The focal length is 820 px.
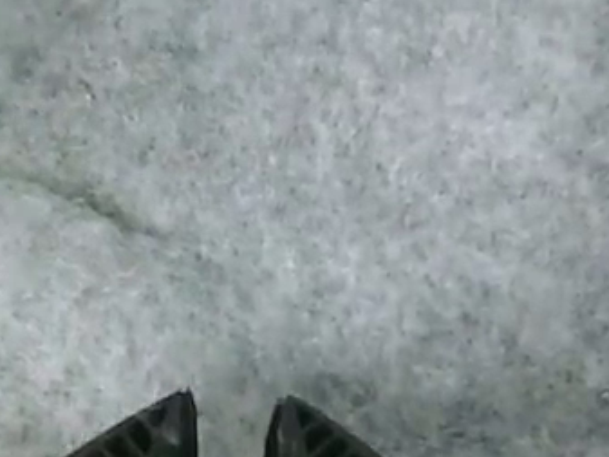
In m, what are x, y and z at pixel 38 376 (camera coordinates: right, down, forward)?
(-0.044, 0.024, 0.131)

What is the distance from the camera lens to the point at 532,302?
138mm

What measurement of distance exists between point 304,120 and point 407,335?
0.131 ft

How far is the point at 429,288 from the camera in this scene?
13.8 centimetres

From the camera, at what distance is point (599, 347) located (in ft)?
0.451

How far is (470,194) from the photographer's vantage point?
141mm

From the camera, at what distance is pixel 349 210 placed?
13.9 cm

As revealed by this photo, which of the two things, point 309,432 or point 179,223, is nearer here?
point 309,432

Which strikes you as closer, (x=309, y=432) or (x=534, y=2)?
(x=309, y=432)

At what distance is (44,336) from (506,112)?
86mm

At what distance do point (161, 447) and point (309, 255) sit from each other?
0.045 meters

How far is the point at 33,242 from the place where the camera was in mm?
134

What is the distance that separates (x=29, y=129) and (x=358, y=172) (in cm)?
5.6

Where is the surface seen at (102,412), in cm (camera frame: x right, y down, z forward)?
(-3.3, 3.0, 13.1)

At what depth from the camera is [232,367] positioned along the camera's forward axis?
0.133m

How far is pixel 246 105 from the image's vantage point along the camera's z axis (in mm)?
141

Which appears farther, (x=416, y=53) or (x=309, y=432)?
(x=416, y=53)

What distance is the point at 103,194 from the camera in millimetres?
137

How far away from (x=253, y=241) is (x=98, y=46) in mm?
43

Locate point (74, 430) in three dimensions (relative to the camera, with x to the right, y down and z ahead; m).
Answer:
(-0.037, 0.033, 0.130)
